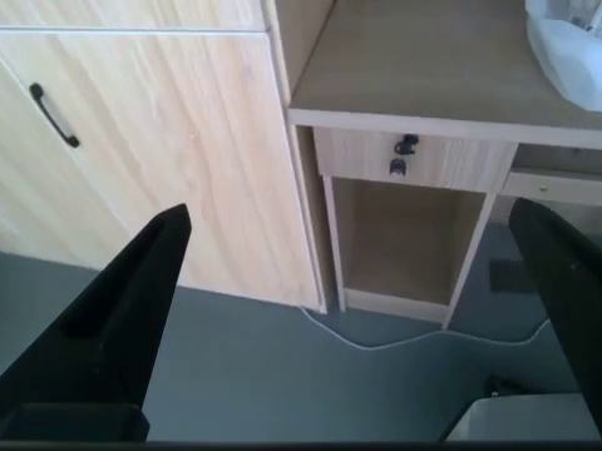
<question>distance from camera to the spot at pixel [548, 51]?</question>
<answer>~49.4 centimeters</answer>
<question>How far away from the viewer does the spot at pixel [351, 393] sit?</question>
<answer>~94.5 centimeters</answer>
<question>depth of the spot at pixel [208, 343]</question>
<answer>~106.0 centimeters</answer>
